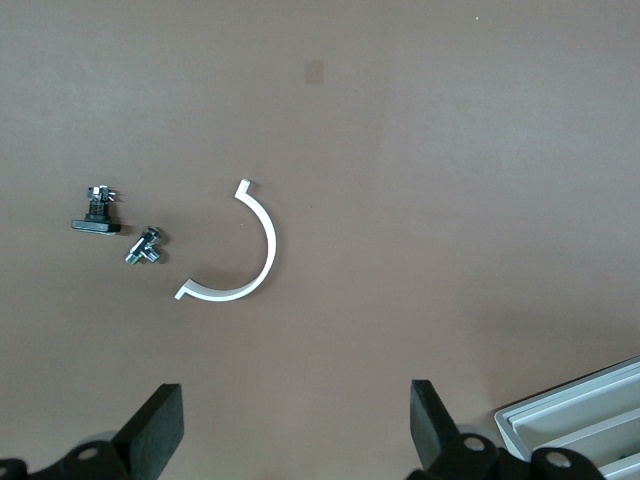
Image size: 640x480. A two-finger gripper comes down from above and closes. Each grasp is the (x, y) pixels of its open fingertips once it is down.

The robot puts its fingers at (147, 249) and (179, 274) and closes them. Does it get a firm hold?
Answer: No

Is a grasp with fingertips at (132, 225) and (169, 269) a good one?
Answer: Yes

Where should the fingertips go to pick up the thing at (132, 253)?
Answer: [[133, 237], [166, 261]]

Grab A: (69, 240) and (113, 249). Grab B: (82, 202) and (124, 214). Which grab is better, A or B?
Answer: B

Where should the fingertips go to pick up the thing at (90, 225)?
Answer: [[74, 211], [127, 228]]

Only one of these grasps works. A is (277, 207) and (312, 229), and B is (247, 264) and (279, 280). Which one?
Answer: B

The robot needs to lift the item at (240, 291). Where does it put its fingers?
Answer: [[256, 264], [274, 275]]

